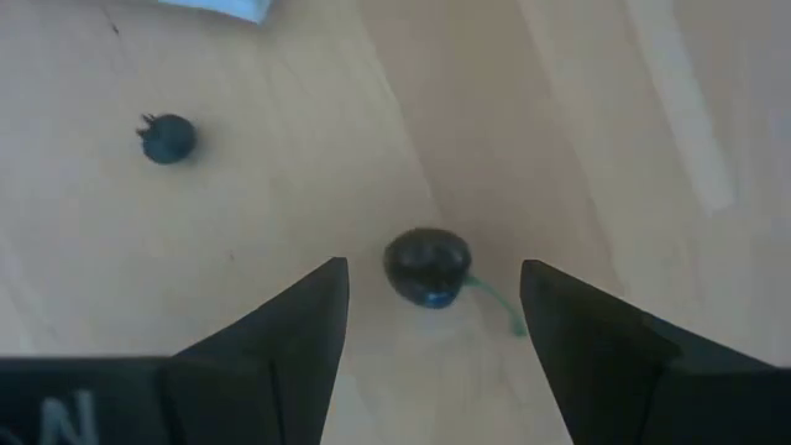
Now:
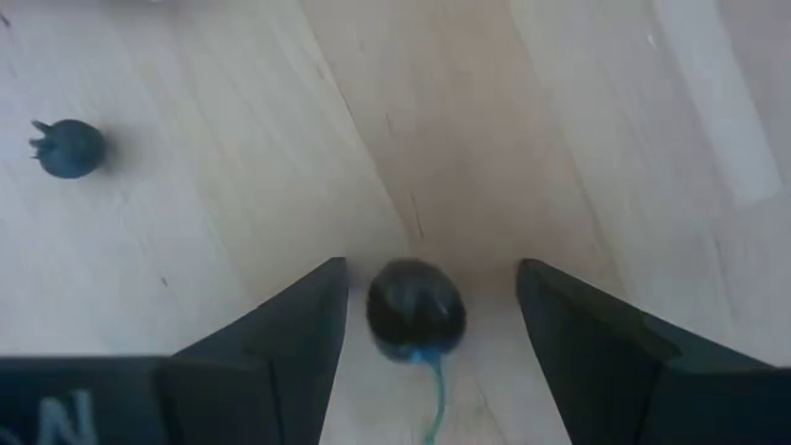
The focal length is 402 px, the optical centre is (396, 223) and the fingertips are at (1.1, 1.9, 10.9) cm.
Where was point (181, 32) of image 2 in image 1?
[266, 48]
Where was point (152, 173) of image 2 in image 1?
[231, 163]
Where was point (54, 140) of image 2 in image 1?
[158, 131]
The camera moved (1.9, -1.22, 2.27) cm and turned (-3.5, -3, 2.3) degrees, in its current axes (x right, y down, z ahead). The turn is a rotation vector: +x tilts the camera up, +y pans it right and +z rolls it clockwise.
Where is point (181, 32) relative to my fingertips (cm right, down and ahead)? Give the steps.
Match in image 1: (266, 48)
Lens distortion: small
Without the rotation = (266, 48) rotated by (3.5, 3, -2.3) degrees = (278, 26)
Disparity in x = 278 − 181 = 97 px
Pixels from centre = 278 − 396 = -118 px
Depth = (focal length × move right − pixels from centre × move ahead) ÷ disparity = (402 × 1.9 − (-118) × 2.27) ÷ 97 = (763.8 − (-267.86)) ÷ 97 = 1031.66 ÷ 97 = 10.6 cm
Right of the camera = (x − centre x) × depth ÷ focal length = (181 − 396) × 10.6 ÷ 402 = -5.7 cm
Down from the camera = (y − centre y) × depth ÷ focal length = (32 − 223) × 10.6 ÷ 402 = -5.0 cm
Offset = (right, down, depth) − fingertips = (-5.7, -5.0, 10.6) − (1.1, 1.9, 10.9) = (-6.8, -6.9, -0.3) cm
Between the fingers? no
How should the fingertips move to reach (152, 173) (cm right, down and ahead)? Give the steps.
Match in image 1: (231, 163)
Lens distortion: small
Without the rotation = (231, 163) rotated by (3.5, 3, -2.3) degrees = (251, 145)
Disparity in x = 251 − 152 = 99 px
Pixels from centre = 251 − 396 = -145 px
Depth = (focal length × move right − pixels from centre × move ahead) ÷ disparity = (402 × 1.9 − (-145) × 2.27) ÷ 99 = (763.8 − (-329.15)) ÷ 99 = 1092.95 ÷ 99 = 11.0 cm
Right of the camera = (x − centre x) × depth ÷ focal length = (152 − 396) × 11.0 ÷ 402 = -6.7 cm
Down from the camera = (y − centre y) × depth ÷ focal length = (173 − 223) × 11.0 ÷ 402 = -1.4 cm
Offset = (right, down, depth) − fingertips = (-6.7, -1.4, 11.0) − (1.1, 1.9, 10.9) = (-7.8, -3.3, 0.1) cm
Between the fingers? no
